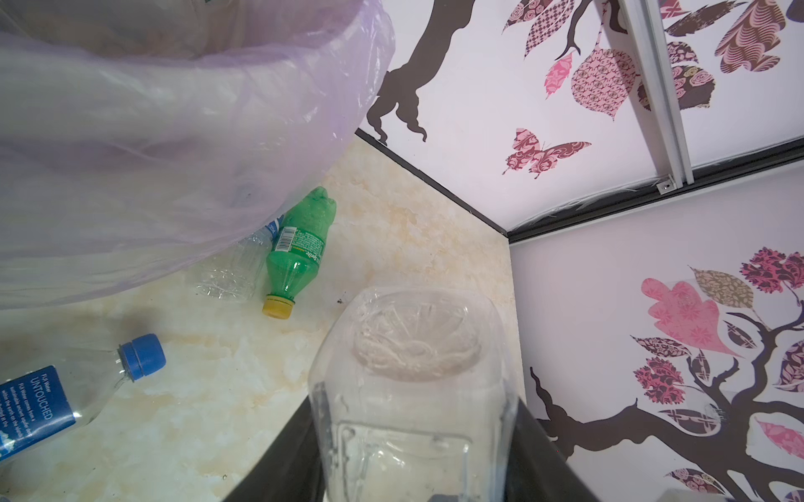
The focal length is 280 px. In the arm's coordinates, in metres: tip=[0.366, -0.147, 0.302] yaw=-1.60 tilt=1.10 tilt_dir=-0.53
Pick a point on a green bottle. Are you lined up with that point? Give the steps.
Green bottle: pixel (294, 258)
Where the gripper would land, going straight down: (205, 387)
Offset right in the picture: about 0.044 m
Offset up in the picture: about 0.124 m
Picture right, in the arm's axes = (cos(yaw), sin(yaw)) = (cos(-1.60), sin(-1.60)) = (-0.029, -1.000)
Picture up, in the arm's axes = (-sin(yaw), cos(yaw)) = (1.000, -0.029)
Move = offset right * picture right + offset up * picture up = 0.044 * (-0.029, -1.000) + 0.124 * (1.000, -0.029) = (0.123, -0.048) m
Goal = tip + move = (0.366, -0.147) + (0.123, -0.048) = (0.489, -0.195) m
Distance to move = sqrt(0.123^2 + (-0.048)^2) = 0.132 m
Lined up (within 0.02 m)? 0.132 >= 0.02, so no
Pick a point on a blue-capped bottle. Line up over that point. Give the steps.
Blue-capped bottle: pixel (79, 373)
Where the gripper would land, going straight down: (205, 387)
Offset right in the picture: about -0.089 m
Offset up in the picture: about 0.010 m
Picture right, in the arm's axes = (cos(yaw), sin(yaw)) = (cos(-1.60), sin(-1.60)) = (-0.029, -1.000)
Picture up, in the arm's axes = (-sin(yaw), cos(yaw)) = (1.000, -0.029)
Move = offset right * picture right + offset up * picture up = -0.089 * (-0.029, -1.000) + 0.010 * (1.000, -0.029) = (0.013, 0.089) m
Goal = tip + move = (0.366, -0.147) + (0.013, 0.089) = (0.379, -0.058) m
Distance to move = sqrt(0.013^2 + 0.089^2) = 0.090 m
Lined up before moving (within 0.02 m)? 0.090 >= 0.02, so no
